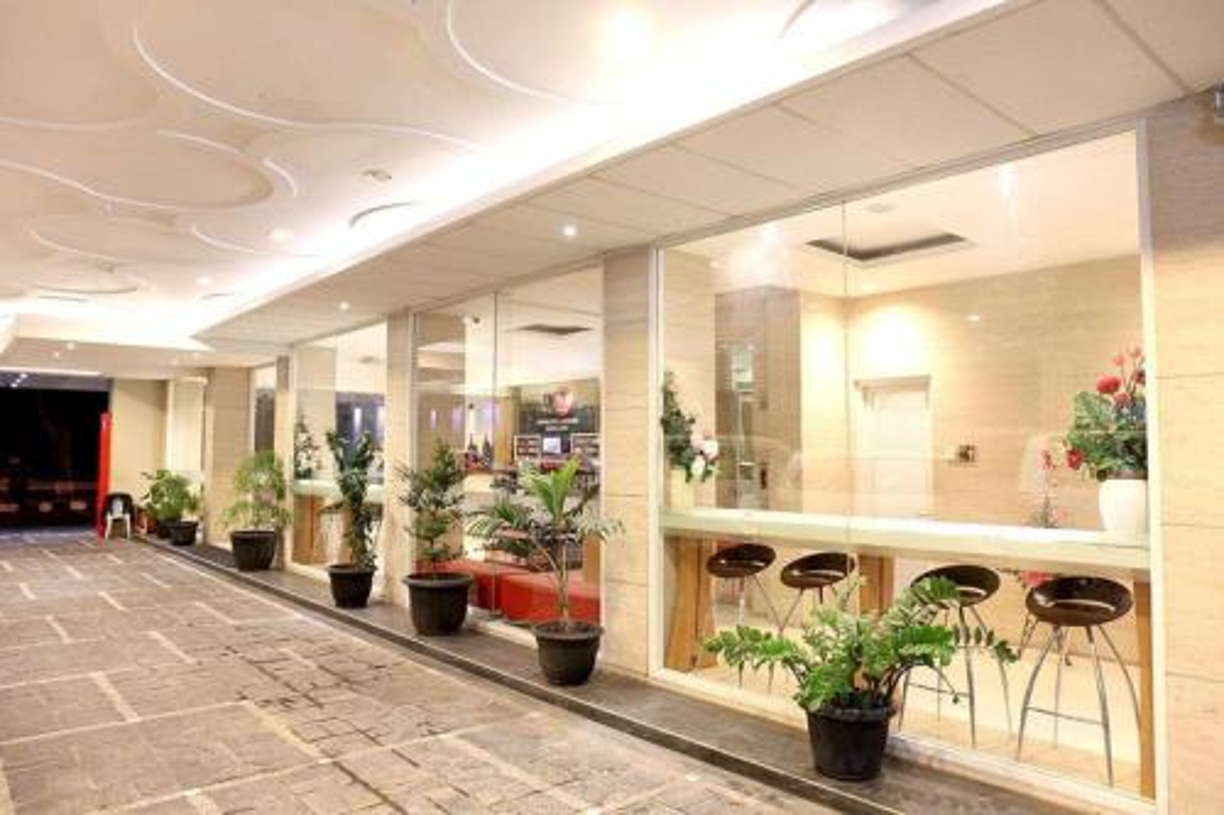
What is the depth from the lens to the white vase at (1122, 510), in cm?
333.2
